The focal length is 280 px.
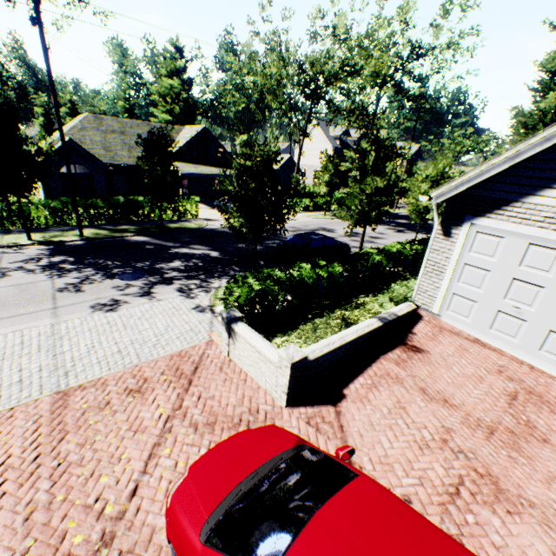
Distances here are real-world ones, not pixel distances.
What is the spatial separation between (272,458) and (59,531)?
10.3 ft

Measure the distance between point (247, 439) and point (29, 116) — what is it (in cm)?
9209

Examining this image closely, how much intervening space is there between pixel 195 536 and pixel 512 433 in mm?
5540

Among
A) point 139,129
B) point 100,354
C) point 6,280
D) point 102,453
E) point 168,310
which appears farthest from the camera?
point 139,129

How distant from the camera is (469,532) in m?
3.59

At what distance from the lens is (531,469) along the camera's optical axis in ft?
14.2

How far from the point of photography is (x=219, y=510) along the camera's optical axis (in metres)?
3.03

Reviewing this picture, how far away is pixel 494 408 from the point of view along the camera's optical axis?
18.4 ft

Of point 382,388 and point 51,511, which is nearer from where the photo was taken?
point 51,511

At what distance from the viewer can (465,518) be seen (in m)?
3.74

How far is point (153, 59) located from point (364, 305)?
85.2m

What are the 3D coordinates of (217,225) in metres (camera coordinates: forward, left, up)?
(22.25, 4.83, 4.21)

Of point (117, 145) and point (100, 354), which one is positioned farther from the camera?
point (117, 145)

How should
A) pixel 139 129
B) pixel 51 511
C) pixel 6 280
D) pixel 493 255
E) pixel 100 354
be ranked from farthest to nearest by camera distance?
pixel 139 129
pixel 6 280
pixel 100 354
pixel 493 255
pixel 51 511

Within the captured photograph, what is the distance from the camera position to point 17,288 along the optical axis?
34.9 ft

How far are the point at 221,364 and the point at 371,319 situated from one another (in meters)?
4.25

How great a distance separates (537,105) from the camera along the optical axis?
15.7 m

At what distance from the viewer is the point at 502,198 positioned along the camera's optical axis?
6801 millimetres

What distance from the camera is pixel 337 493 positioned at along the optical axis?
8.89 ft

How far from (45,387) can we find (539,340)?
1197cm

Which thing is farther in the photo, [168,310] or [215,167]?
[215,167]

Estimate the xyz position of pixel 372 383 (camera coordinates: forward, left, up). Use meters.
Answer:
(6.34, -2.15, -2.41)

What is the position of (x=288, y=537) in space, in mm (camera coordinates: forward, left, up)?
(2410, -94, -2248)
